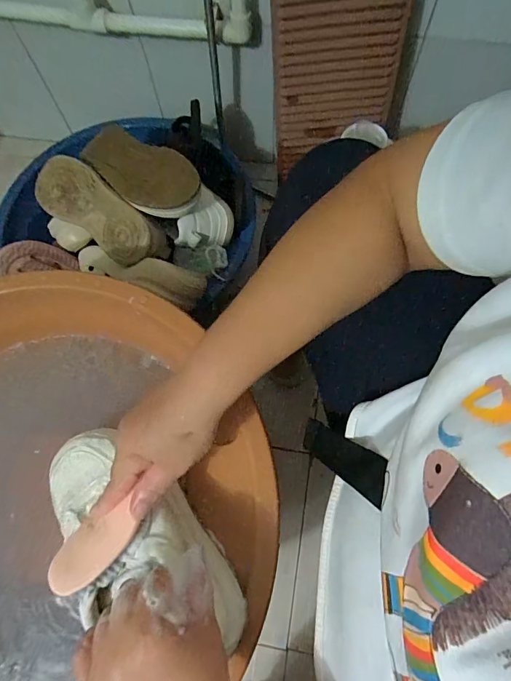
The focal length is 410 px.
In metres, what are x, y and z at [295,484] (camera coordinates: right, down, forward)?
(0.065, 0.236, 0.673)

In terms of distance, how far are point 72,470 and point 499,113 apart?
0.434 m

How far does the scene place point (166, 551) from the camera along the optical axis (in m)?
0.316

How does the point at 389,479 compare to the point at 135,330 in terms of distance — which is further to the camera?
the point at 135,330

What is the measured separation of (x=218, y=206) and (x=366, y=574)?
0.591m

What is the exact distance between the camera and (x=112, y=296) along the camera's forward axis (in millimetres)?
448

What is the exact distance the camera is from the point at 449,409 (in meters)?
0.211

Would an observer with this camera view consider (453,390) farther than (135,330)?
No

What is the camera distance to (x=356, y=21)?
0.589 metres

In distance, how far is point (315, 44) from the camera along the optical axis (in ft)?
2.019

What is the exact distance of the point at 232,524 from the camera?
38.0cm

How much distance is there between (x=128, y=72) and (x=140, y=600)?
3.115 feet

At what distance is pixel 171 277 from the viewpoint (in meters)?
0.608

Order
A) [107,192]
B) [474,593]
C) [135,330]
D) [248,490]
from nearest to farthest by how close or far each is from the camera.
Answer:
[474,593], [248,490], [135,330], [107,192]

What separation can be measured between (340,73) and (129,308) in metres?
0.518

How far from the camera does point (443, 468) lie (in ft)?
0.646

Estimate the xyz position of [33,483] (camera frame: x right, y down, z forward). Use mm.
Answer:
(-250, 161, 462)

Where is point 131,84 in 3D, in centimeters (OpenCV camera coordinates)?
(-26.7, -55.0, 88.2)

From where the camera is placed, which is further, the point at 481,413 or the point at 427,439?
the point at 427,439

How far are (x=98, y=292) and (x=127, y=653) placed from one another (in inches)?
12.89

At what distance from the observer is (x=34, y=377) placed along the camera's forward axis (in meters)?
0.506

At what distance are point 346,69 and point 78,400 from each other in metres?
0.641

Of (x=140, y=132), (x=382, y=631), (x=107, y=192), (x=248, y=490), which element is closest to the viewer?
(x=382, y=631)
